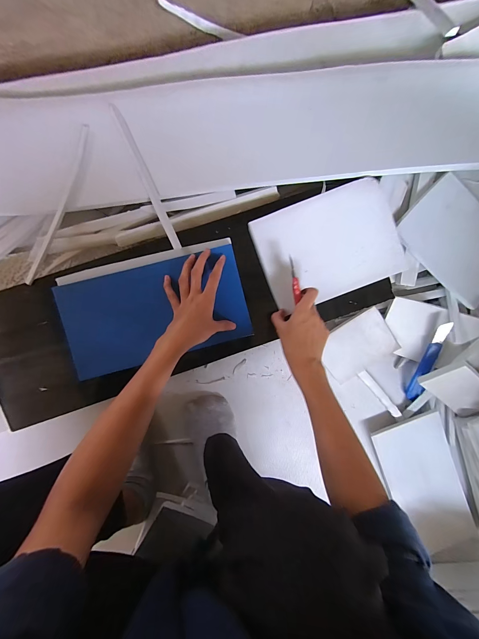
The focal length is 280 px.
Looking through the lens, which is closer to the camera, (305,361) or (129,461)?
(129,461)

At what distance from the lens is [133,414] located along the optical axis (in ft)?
1.02

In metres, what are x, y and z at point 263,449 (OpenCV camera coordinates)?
(0.047, 0.258, 0.548)

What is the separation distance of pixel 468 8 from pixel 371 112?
12.33 inches

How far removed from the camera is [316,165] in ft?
1.73

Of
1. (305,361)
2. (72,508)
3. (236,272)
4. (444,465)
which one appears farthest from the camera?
(444,465)

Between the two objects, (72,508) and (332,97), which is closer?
(72,508)

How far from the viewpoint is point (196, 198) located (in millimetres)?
473

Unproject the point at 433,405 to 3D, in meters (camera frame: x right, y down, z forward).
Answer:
(0.388, 0.171, 0.549)

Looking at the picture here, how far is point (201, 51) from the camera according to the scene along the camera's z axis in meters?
0.51

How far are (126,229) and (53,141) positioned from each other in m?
0.19

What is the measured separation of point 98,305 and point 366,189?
1.550 feet

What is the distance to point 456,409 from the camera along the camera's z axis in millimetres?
539

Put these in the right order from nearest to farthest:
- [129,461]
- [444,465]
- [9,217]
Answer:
[129,461] < [9,217] < [444,465]

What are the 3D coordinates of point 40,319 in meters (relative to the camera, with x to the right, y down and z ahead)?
(-0.354, 0.000, 0.490)

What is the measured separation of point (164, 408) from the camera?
1.732ft

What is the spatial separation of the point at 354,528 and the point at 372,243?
394mm

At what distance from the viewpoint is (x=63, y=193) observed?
46.8 centimetres

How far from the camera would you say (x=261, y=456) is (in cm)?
54.6

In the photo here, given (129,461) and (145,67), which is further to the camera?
(145,67)

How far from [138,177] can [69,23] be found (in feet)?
1.39

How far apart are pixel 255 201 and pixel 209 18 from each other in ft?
1.52

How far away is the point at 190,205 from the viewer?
0.47 m
